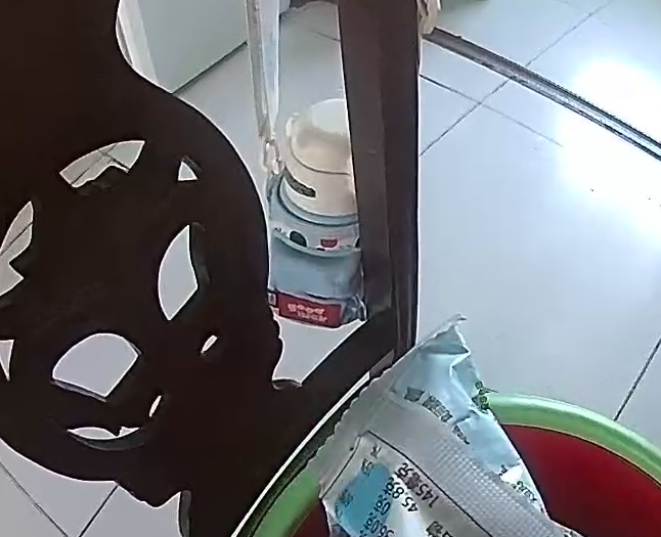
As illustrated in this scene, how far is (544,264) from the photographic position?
1104mm

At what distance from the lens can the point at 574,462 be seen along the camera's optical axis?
0.265 metres

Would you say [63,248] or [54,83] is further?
[63,248]

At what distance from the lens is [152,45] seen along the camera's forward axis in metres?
1.301

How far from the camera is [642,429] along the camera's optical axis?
90.7 centimetres

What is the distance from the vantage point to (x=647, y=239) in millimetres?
1131

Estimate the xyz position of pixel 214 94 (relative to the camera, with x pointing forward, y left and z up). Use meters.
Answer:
(1.417, 0.281, 0.409)

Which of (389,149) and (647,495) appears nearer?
(647,495)

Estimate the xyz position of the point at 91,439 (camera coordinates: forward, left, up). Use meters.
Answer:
(0.289, 0.122, -0.076)

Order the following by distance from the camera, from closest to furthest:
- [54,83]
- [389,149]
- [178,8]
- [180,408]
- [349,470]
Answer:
[349,470], [54,83], [180,408], [389,149], [178,8]

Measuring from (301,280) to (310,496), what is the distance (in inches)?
9.89

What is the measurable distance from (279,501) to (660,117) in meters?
1.441

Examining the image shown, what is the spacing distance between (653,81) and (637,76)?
4.2 centimetres

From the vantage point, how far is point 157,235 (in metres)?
0.272

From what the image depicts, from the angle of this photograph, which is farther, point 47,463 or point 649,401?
point 649,401

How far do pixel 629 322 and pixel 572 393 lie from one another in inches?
7.46

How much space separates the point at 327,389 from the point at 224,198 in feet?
0.683

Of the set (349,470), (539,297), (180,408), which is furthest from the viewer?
(539,297)

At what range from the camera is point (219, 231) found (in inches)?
12.03

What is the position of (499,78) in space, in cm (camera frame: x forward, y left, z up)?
(141.6, -37.3, 46.5)

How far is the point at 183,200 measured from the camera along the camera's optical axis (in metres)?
0.278

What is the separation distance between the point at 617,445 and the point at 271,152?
0.299 metres

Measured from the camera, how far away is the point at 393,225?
16.05 inches
